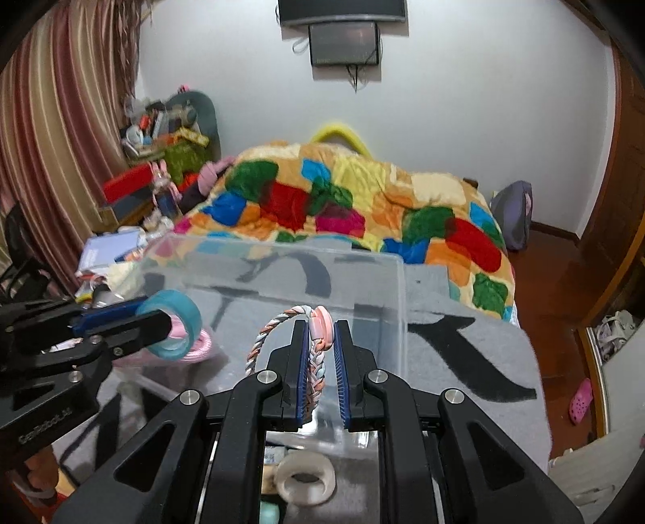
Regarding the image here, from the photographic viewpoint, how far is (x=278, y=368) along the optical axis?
0.09 metres

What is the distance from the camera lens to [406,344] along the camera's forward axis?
0.14m

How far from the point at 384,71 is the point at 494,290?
135.7 cm

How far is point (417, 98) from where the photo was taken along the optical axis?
1144mm

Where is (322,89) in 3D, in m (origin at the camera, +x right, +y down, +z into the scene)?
(0.037, -1.096, 1.247)

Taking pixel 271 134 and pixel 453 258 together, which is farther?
pixel 271 134

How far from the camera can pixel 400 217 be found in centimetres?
67.8

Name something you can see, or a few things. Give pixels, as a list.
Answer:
- pink-and-white braided bracelet [319, 355]
- clear tape roll [304, 478]

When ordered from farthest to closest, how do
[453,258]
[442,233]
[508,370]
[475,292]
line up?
[442,233], [453,258], [475,292], [508,370]

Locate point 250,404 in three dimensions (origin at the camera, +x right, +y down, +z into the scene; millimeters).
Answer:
(-20, 41, 65)

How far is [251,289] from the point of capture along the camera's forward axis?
0.889ft

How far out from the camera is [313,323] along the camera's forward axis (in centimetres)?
11.6

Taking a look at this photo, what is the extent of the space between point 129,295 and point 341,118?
60.98 inches

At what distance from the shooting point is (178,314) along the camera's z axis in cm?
11.8

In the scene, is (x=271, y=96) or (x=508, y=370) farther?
(x=271, y=96)

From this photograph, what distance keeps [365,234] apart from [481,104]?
132.6 centimetres

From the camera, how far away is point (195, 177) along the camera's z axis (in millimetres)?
1093

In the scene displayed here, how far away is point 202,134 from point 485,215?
1.69 m
